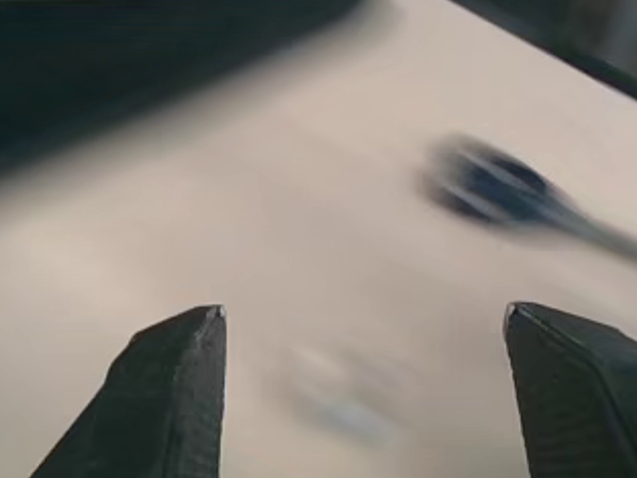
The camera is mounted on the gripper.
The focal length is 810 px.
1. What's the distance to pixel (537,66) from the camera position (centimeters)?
around 71.3 cm
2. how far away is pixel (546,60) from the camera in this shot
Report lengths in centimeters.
around 73.3 cm
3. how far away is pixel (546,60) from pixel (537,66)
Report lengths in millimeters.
around 25 mm
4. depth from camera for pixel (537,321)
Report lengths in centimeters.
around 9.5 cm
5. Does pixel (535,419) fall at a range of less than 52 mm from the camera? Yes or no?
no
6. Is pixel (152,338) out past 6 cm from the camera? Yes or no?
yes
